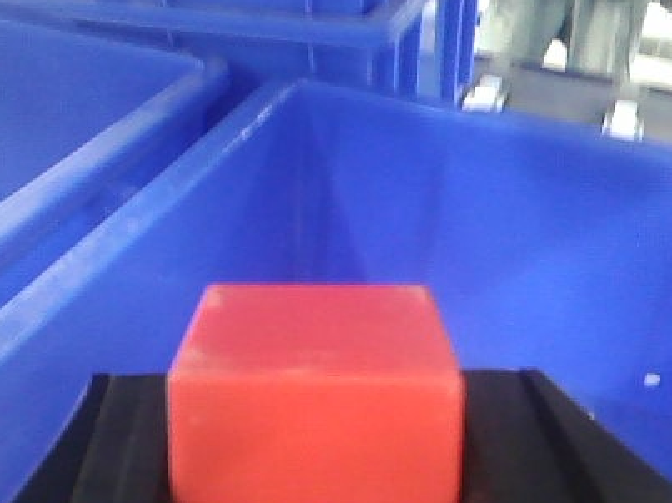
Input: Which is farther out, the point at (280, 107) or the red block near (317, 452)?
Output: the point at (280, 107)
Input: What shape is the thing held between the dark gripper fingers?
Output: A block with flat faces
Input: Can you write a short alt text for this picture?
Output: A gripper holds a red block over a blue plastic bin.
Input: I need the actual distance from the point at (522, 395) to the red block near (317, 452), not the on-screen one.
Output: about 2.7 centimeters
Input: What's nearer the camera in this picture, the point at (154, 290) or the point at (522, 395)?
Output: the point at (522, 395)
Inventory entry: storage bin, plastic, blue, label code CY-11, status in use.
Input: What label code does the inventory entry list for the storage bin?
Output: The inventory entry lists the label code CY-11.
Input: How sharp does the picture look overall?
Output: Somewhat soft and blurry
